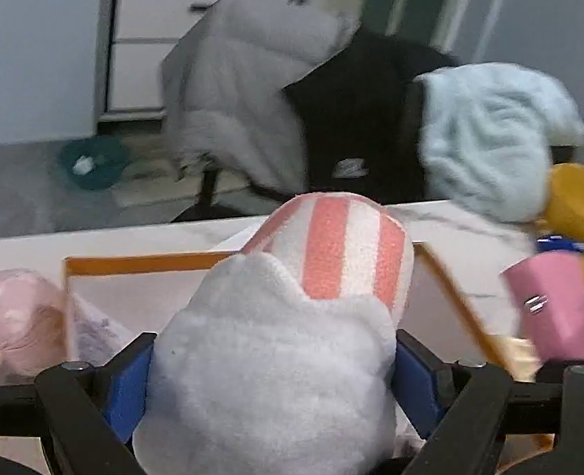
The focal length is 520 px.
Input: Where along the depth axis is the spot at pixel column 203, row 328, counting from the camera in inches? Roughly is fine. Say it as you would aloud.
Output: Five inches
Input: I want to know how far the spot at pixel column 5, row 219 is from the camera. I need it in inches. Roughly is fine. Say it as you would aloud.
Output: Fifty-nine inches
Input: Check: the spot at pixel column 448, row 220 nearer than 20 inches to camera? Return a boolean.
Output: False
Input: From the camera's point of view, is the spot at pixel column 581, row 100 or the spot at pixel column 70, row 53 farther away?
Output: The spot at pixel column 70, row 53
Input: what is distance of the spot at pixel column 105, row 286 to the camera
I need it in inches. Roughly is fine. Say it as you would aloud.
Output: Fourteen inches
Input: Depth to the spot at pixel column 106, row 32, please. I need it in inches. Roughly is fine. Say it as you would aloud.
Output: Sixty-five inches
